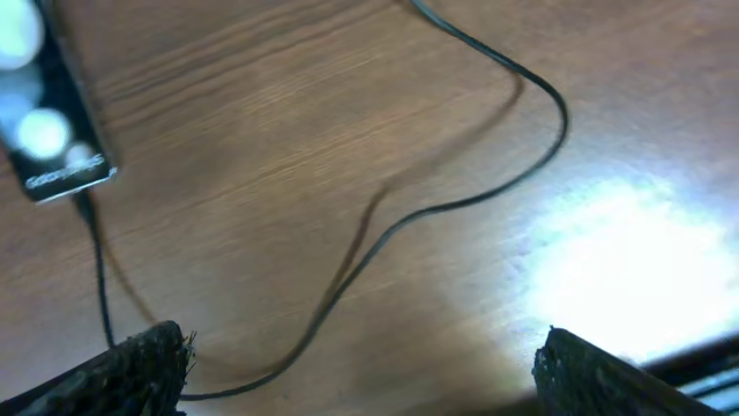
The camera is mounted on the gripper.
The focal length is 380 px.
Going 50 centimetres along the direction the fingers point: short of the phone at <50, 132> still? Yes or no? no
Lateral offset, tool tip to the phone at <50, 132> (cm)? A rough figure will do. Should be 23 centimetres left.
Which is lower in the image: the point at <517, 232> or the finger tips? In the image, the finger tips appear lower than the point at <517, 232>.
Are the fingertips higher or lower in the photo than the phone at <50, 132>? In the photo, the fingertips appear lower than the phone at <50, 132>.
